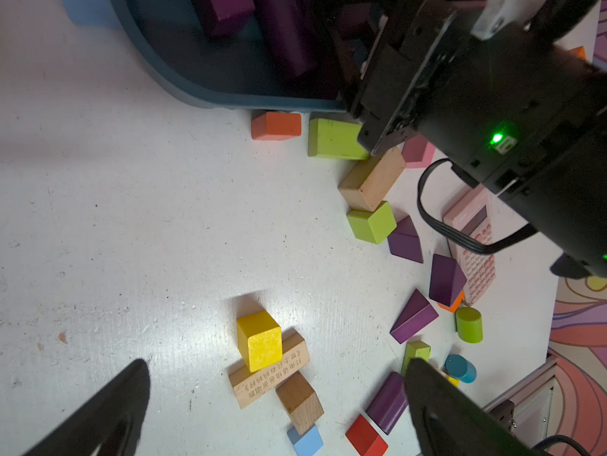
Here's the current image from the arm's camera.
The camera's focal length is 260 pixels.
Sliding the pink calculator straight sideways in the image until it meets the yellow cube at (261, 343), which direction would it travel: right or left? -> Left
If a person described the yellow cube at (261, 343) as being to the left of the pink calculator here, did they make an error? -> No
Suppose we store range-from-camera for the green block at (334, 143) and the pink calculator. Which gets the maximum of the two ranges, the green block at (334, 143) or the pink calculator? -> The pink calculator
